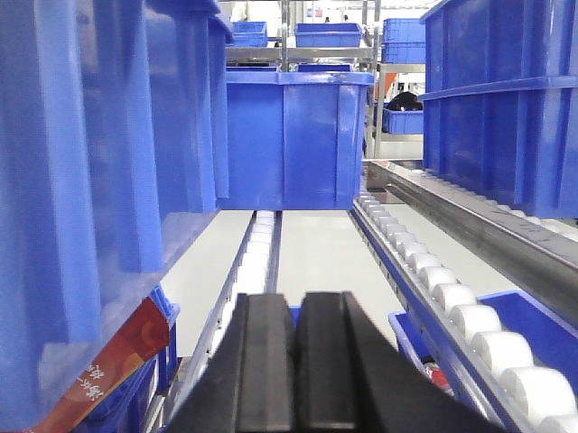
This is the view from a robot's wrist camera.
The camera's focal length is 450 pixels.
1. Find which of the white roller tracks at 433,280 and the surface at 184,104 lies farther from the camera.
white roller tracks at 433,280
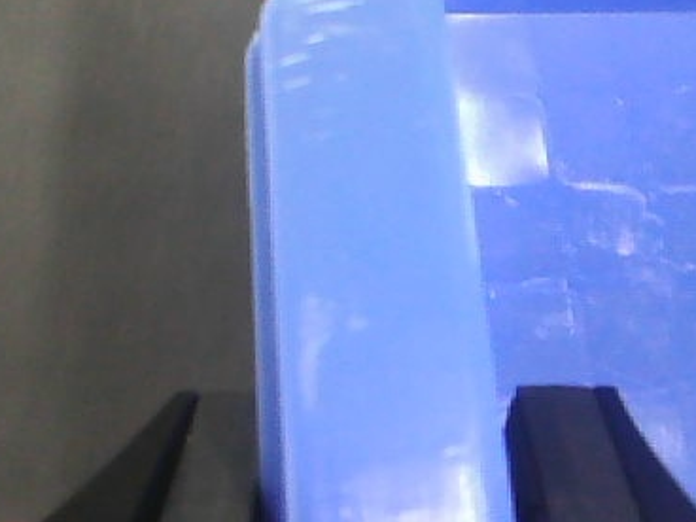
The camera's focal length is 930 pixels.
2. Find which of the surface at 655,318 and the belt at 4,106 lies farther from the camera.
belt at 4,106
